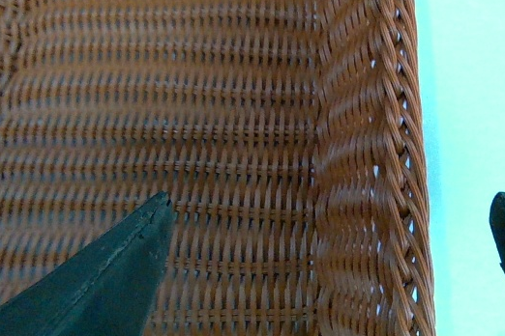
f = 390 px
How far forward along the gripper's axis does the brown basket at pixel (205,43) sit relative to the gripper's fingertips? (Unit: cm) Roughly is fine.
Roughly 13 centimeters.

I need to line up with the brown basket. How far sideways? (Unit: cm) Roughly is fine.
Probably 6 centimeters to the left.

